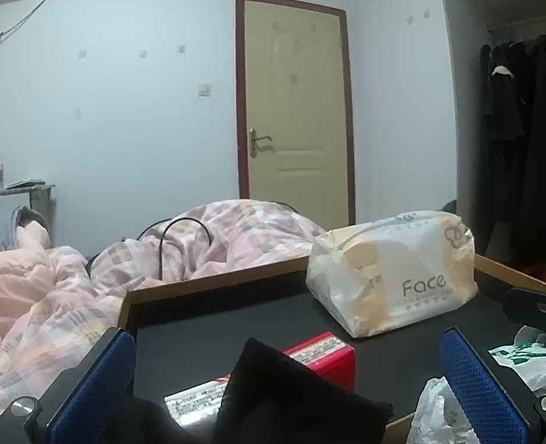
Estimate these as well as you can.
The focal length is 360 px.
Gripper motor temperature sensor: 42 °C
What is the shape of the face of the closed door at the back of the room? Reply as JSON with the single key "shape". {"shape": "rectangle"}
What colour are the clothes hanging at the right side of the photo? Black
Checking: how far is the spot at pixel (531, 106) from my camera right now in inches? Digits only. 40.0
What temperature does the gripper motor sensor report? 42 °C
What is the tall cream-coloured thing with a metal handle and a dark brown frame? A door
